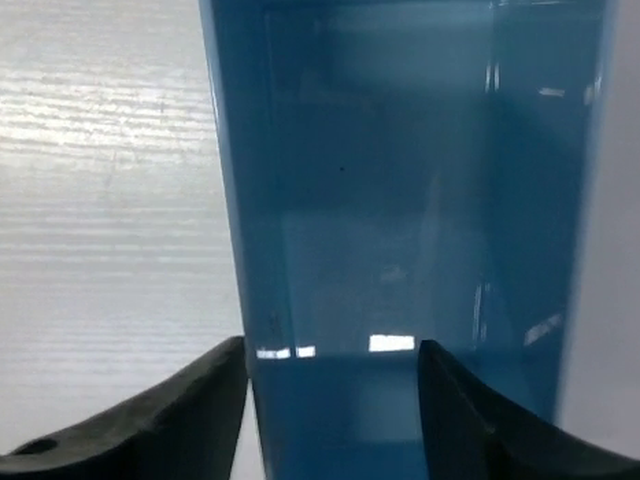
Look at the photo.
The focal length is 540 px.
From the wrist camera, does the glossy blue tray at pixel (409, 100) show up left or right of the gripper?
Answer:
Right.
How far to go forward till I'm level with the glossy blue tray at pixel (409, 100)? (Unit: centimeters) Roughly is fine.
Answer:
7 centimeters.
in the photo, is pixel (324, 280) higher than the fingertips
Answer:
Yes.
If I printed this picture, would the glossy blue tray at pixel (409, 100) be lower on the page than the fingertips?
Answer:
No.
